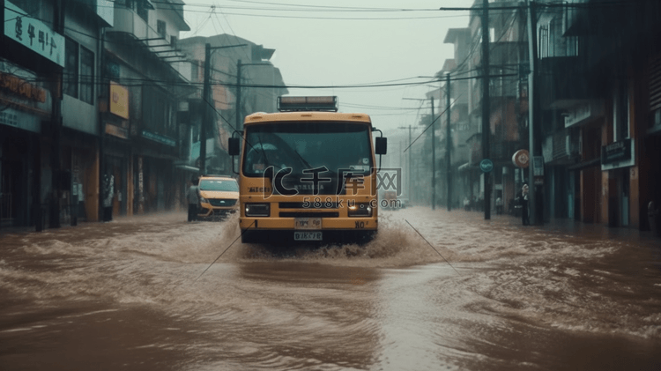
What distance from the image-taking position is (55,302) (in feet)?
24.2

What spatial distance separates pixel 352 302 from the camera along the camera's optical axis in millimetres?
7293

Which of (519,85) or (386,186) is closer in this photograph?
(386,186)

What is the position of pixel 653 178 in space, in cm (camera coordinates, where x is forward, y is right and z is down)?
(2175, 1073, -23)

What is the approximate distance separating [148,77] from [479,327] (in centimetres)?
3524

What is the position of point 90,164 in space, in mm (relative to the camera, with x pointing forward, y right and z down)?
(29656, -10882, -958)

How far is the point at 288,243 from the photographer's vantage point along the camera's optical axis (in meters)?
11.6

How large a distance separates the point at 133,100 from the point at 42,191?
1152cm

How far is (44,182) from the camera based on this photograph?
2462 centimetres

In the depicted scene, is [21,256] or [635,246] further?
[635,246]

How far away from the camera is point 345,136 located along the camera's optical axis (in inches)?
465

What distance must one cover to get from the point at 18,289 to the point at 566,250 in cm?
1085

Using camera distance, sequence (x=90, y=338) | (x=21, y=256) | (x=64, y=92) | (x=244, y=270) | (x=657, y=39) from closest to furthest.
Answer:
(x=90, y=338)
(x=244, y=270)
(x=21, y=256)
(x=657, y=39)
(x=64, y=92)

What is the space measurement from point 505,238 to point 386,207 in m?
44.1

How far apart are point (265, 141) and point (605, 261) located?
21.7 ft

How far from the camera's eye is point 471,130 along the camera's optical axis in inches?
2657

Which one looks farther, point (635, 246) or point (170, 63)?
point (170, 63)

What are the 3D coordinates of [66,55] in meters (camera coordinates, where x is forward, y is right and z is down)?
(26.17, -10.55, -5.22)

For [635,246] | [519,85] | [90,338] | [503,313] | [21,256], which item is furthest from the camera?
[519,85]

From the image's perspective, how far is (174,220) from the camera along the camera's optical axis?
29.4m

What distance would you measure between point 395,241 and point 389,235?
15 centimetres

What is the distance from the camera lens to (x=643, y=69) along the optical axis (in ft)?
71.6

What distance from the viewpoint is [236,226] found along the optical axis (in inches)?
593
